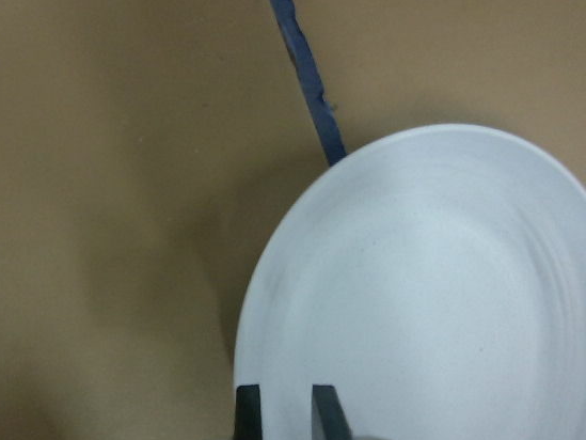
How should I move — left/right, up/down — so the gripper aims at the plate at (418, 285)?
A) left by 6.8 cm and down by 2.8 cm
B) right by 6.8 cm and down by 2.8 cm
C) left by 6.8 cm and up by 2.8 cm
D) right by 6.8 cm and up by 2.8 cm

D

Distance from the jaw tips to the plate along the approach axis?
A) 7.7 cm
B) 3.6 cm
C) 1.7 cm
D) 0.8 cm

A

